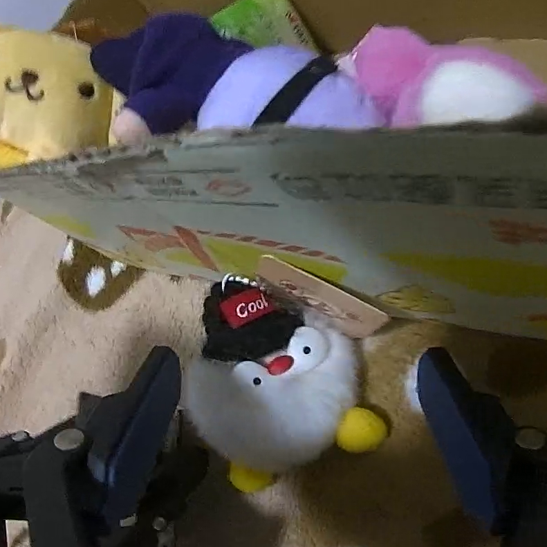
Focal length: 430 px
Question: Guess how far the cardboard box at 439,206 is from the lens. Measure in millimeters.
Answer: 60 mm

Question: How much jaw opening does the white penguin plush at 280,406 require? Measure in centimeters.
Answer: 6 cm

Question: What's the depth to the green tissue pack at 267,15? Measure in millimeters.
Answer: 170 mm

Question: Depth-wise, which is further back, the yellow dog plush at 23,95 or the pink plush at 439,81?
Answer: The yellow dog plush

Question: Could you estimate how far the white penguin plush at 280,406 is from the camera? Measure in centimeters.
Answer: 12 cm

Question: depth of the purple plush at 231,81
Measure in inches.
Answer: 4 in

